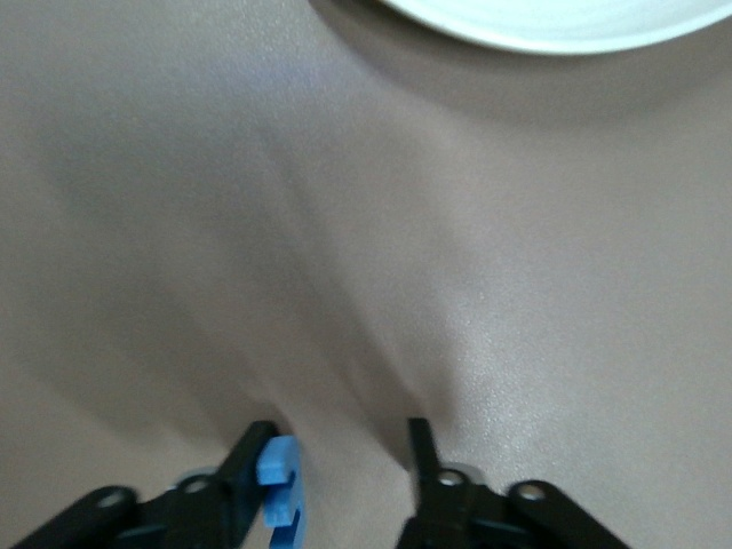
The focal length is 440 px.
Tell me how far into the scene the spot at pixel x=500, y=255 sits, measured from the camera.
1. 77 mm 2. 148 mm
2. 148 mm
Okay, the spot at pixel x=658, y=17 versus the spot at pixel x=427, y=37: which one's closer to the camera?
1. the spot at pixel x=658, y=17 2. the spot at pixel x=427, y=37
1. the spot at pixel x=658, y=17
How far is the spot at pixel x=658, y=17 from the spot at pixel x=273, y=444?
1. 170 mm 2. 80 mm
1. 170 mm
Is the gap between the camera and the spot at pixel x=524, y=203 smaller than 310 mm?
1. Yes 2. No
1. Yes
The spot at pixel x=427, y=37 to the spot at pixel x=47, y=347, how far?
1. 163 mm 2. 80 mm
1. 163 mm
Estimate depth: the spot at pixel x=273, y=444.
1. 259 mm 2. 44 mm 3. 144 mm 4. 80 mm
3. 144 mm
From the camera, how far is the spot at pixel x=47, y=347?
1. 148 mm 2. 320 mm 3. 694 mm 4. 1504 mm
1. 148 mm
